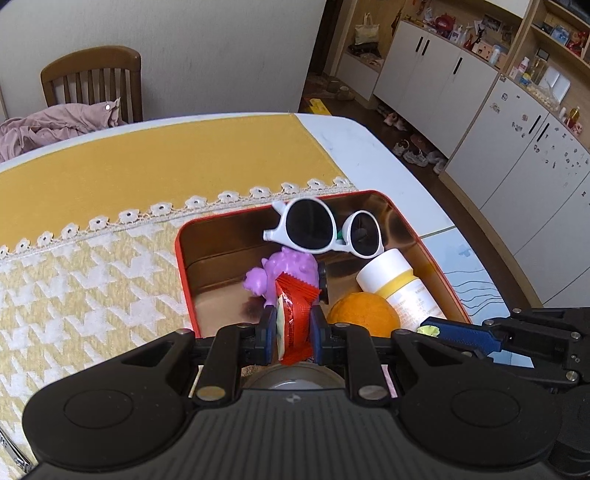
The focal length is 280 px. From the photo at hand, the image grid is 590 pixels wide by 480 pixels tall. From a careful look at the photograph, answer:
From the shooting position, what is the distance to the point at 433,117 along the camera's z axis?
1.73 metres

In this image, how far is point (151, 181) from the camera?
27.5cm

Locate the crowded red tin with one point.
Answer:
(183, 255)

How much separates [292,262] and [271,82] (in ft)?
3.62

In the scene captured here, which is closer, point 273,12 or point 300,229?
point 300,229

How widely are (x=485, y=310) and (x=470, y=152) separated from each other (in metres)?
1.77

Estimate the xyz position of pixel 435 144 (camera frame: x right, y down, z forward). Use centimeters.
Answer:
(108.5, -77.0, 179.6)

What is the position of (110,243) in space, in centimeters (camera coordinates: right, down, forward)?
(-17.3, -0.3, 22.2)

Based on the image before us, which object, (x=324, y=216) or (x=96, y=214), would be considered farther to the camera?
(x=96, y=214)

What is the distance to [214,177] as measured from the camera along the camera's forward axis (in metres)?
0.30

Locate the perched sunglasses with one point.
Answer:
(321, 231)

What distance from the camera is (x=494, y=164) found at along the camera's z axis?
139.4cm

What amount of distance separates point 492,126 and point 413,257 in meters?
1.80

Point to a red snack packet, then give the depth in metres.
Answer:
[293,325], 0.134 metres

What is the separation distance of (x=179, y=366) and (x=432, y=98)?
2.25 meters

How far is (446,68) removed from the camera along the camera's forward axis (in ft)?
4.77

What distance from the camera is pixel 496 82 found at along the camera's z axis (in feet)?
3.80

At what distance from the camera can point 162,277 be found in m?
0.22

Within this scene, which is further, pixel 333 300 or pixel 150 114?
pixel 150 114

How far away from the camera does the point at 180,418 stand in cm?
4.9
